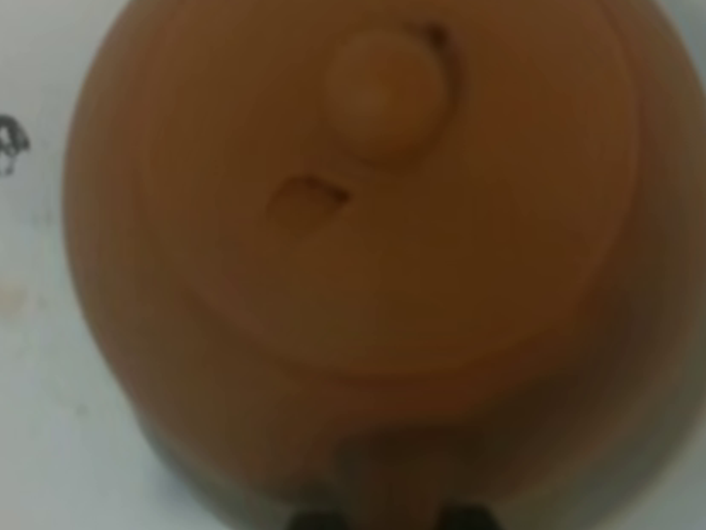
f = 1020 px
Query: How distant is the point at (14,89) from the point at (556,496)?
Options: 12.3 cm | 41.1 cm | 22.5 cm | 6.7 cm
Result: 12.3 cm
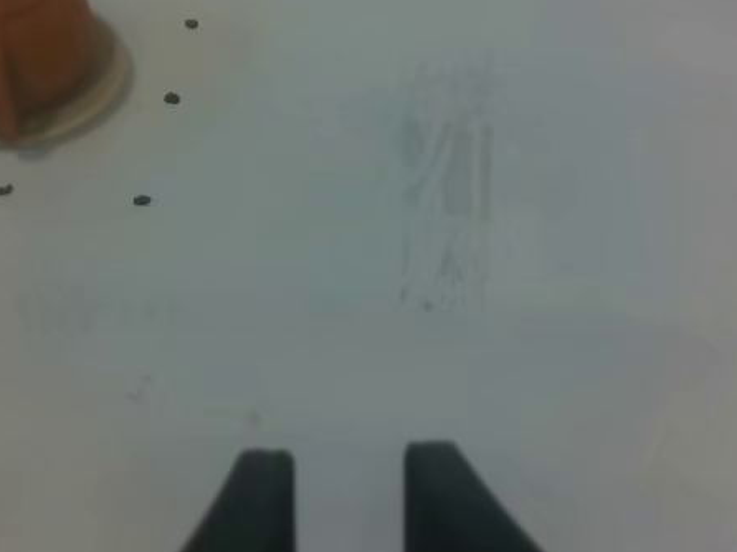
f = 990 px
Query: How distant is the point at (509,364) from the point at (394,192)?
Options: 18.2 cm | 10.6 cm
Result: 10.6 cm
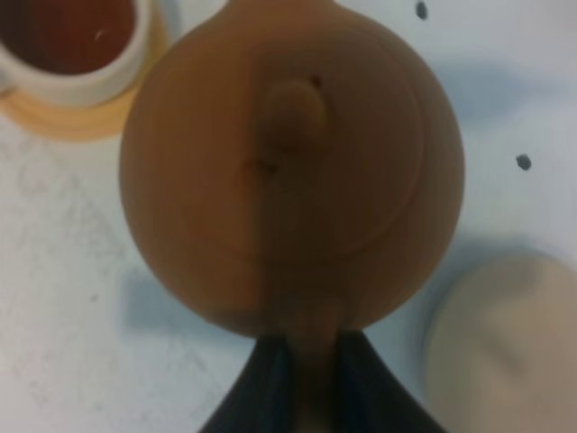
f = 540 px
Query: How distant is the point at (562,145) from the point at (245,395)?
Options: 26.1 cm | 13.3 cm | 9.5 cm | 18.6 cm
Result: 26.1 cm
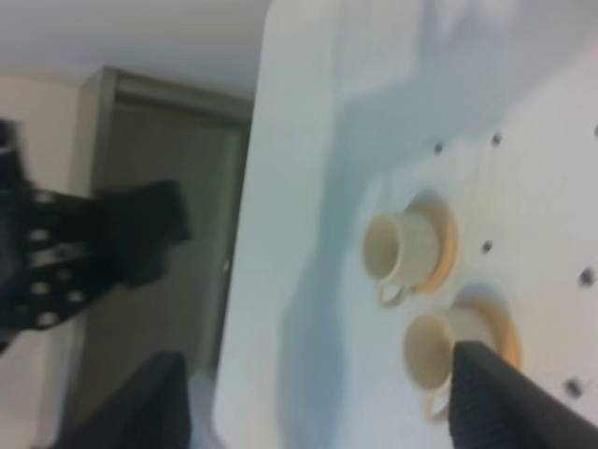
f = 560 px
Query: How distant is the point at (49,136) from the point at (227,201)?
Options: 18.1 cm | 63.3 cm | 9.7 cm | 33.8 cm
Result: 63.3 cm
